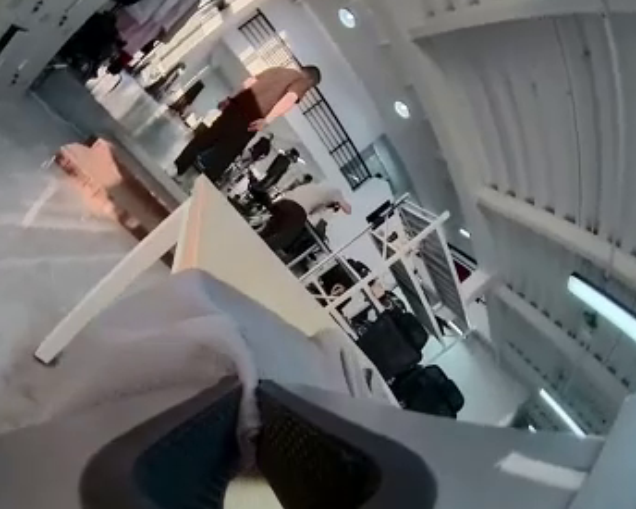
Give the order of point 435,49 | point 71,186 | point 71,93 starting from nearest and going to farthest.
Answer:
point 71,186 < point 71,93 < point 435,49

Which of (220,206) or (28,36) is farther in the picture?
(28,36)

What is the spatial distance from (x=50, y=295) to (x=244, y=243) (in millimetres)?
890

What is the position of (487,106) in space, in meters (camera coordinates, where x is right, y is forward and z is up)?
(1.623, 2.351, 1.320)

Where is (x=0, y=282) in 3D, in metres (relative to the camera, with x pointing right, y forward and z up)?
(-1.011, 0.539, -0.104)

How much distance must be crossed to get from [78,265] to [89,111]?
145.6cm

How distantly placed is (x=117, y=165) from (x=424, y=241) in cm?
293.7

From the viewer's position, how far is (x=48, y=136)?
46.29 inches

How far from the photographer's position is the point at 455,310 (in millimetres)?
3619

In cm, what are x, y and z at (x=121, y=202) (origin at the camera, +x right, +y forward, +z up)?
(-122.1, 145.0, 33.2)

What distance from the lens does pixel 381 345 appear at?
7.654 ft

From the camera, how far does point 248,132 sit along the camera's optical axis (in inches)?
79.71

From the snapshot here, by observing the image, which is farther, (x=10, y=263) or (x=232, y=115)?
(x=232, y=115)

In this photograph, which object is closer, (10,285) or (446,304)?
(10,285)

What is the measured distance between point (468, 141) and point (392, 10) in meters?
1.510

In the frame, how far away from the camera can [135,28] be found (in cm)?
173.0

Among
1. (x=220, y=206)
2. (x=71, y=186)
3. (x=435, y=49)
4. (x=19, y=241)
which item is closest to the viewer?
(x=220, y=206)

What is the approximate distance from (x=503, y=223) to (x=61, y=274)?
13.448 feet

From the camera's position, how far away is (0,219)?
2.072 ft

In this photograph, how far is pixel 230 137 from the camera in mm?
2030

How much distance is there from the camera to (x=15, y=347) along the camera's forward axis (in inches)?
19.63

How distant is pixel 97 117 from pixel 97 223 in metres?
1.041

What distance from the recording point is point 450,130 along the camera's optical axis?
269.8 centimetres
